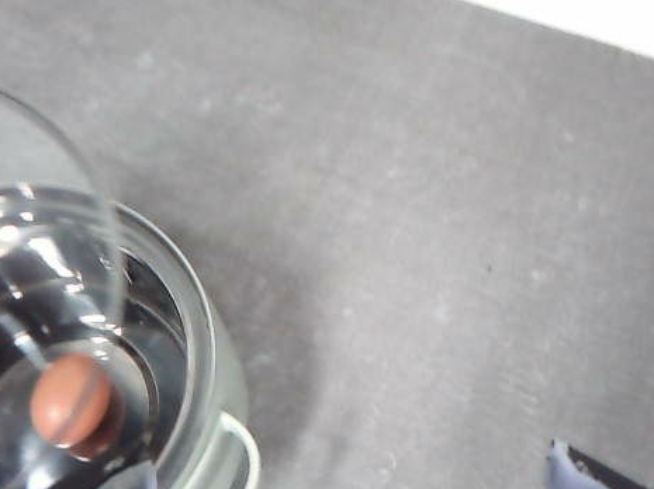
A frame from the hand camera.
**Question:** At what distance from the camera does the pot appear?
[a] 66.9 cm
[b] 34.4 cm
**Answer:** [b]

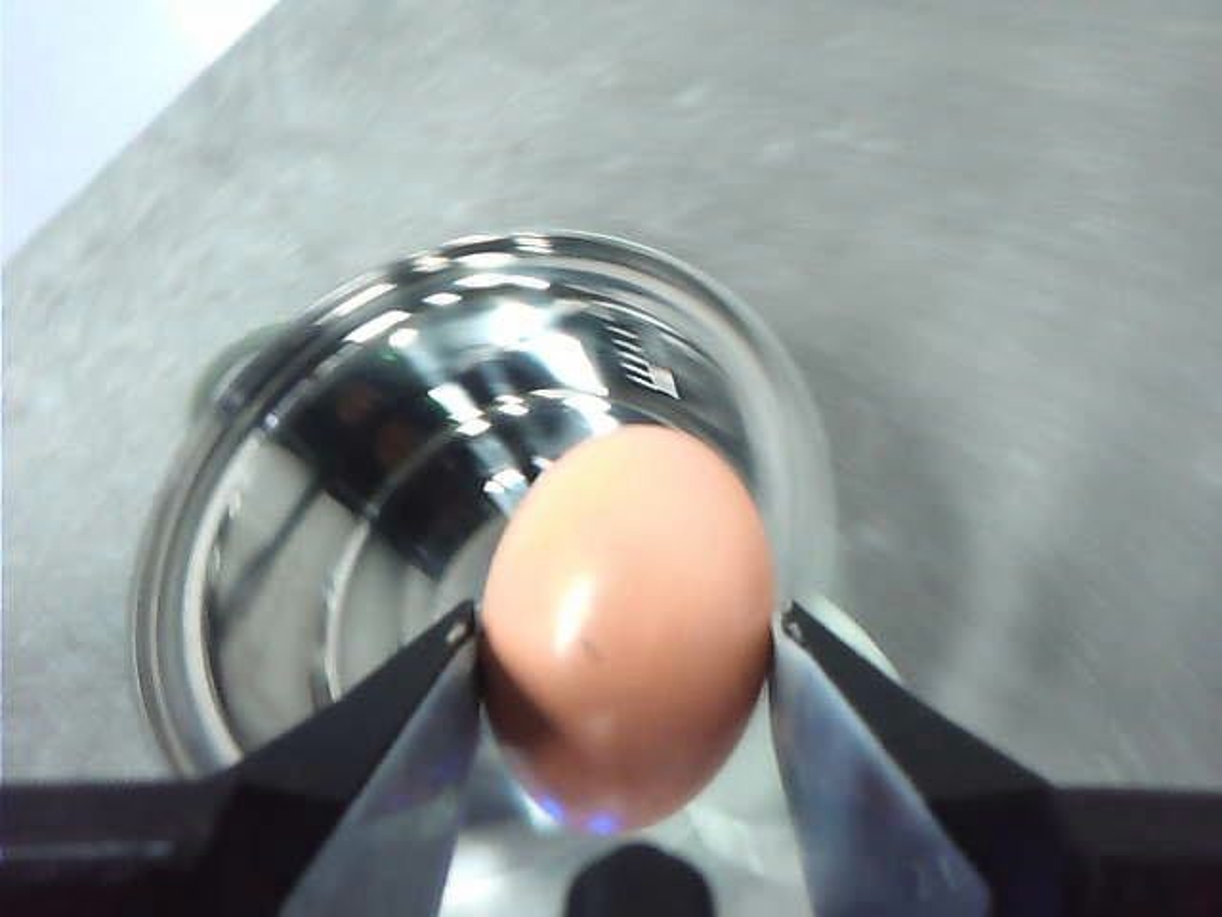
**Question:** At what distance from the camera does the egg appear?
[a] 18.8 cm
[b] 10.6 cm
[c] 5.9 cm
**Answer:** [b]

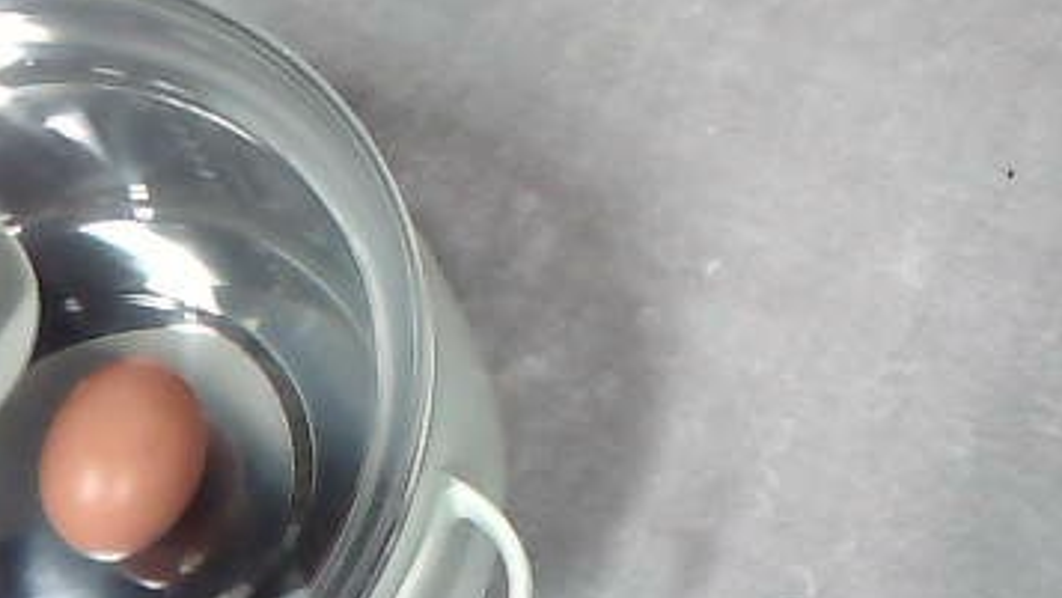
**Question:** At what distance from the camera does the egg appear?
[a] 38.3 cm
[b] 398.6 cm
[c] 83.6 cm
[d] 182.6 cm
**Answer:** [a]

